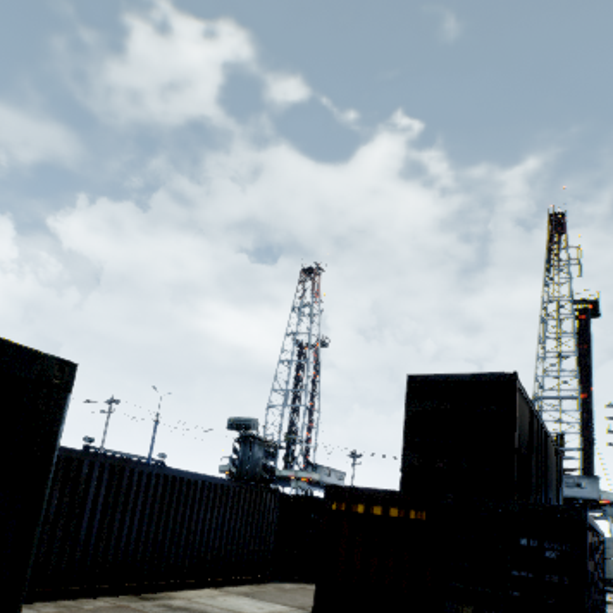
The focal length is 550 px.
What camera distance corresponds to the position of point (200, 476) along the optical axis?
47.4 ft

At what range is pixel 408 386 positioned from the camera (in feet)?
45.4

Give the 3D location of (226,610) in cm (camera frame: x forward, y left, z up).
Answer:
(1160, 181, -691)

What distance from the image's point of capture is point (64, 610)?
9591 mm

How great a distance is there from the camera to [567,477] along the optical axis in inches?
1760

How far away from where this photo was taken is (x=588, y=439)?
4963 cm

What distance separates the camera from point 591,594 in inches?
440

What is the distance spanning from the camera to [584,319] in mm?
53984

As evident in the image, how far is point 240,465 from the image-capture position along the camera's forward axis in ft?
104

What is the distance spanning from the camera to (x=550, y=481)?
18487mm

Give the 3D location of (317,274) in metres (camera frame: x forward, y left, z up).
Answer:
(78.71, -1.39, 3.60)

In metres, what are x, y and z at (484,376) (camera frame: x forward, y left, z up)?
(13.12, -4.20, -1.80)
